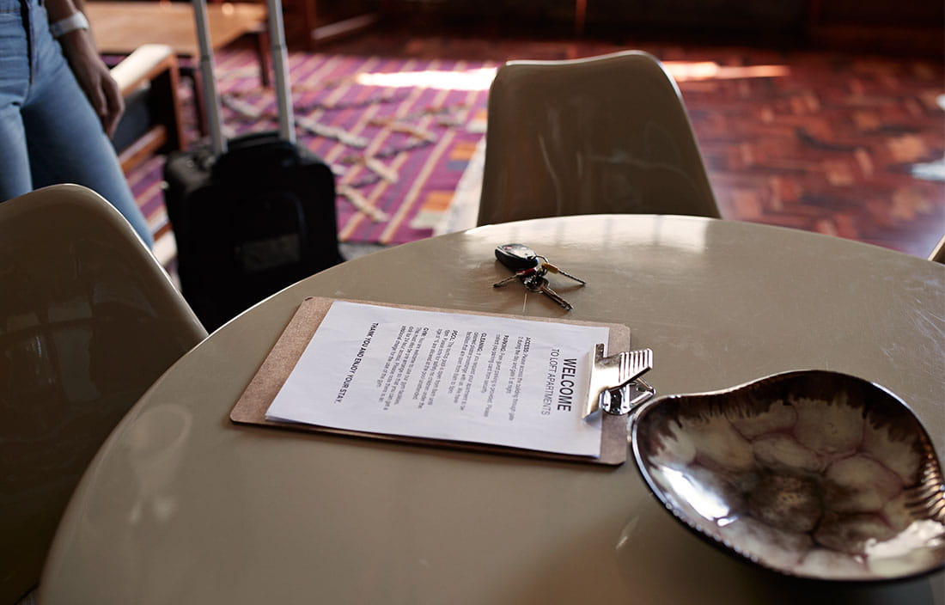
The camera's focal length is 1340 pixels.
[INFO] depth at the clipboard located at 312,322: 1.3 metres.
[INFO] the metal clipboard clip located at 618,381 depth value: 1.2 metres.
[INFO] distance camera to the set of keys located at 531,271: 1.4 metres.
